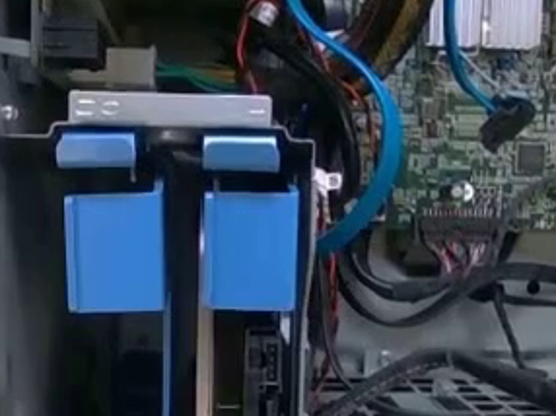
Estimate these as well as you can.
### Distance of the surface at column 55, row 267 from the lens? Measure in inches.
8.7 inches

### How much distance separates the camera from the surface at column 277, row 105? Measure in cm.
24.7 centimetres

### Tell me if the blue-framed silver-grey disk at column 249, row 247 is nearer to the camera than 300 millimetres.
yes

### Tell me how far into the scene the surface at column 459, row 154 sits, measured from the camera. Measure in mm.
314 millimetres

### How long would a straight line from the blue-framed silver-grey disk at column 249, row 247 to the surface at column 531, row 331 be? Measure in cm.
20.1 centimetres

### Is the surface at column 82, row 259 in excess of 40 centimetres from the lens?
no

